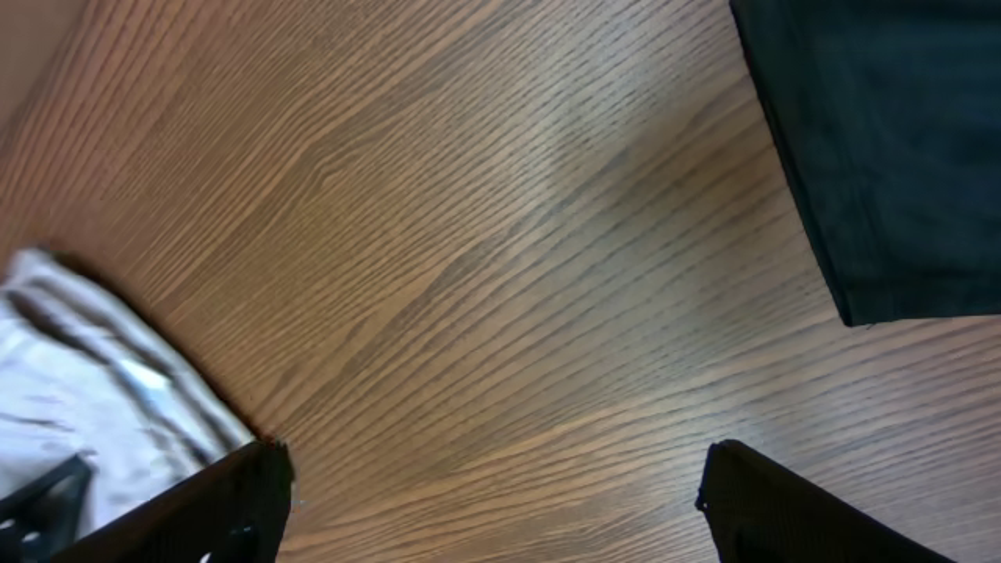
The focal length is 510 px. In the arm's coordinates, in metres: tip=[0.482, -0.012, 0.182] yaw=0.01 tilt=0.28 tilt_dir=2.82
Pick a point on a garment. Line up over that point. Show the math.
Garment: at (878, 69)
Spot straight below the gripper: (591, 231)
Gap right in the picture ≈ 0.111 m
Gap up in the picture ≈ 0.077 m
Picture right, in the arm's axes = (cos(yaw), sin(yaw)) = (cos(0.01), sin(0.01)) = (1.000, 0.010)
Picture up, in the arm's axes = (-sin(yaw), cos(yaw)) = (-0.010, 1.000)
Move = gap right × picture right + gap up × picture up = 0.111 × (1.000, 0.010) + 0.077 × (-0.010, 1.000) = (0.110, 0.078) m
New position = tip + move = (0.482, -0.012) + (0.110, 0.078) = (0.592, 0.066) m
Length of the move = √(0.110² + 0.078²) = 0.135 m
Lined up before the move (within 0.02 m)? 0.135 ≥ 0.02, so no
